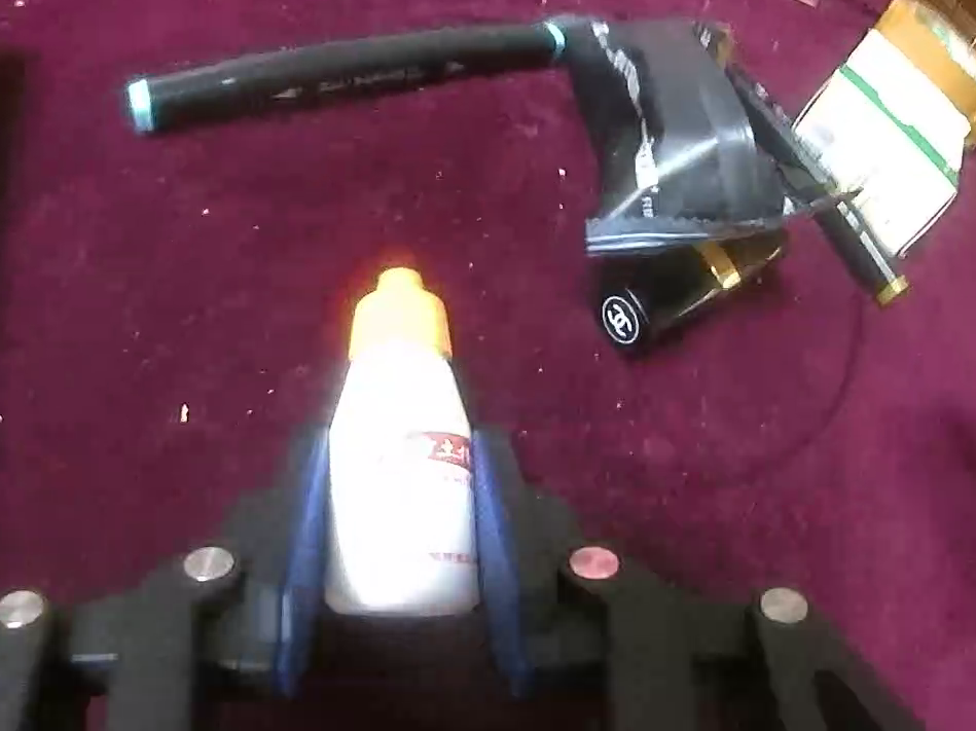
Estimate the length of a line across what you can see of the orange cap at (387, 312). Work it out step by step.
Actual span ≈ 1.8 cm
Edge pixels: (354, 312), (445, 312)
Span in pixels = 445 - 354 = 91 px
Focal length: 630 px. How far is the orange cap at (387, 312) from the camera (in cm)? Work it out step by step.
Distance from the camera = focal length × actual span / span in pixels = 630 × 1.8 / 91 = 12.5 cm
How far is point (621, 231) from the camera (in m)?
0.140
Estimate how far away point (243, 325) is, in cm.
14.2
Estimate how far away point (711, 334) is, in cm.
16.5
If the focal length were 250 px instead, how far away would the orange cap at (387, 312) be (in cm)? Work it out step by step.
Distance from the camera = focal length × actual span / span in pixels = 250 × 1.8 / 91 = 4.9 cm
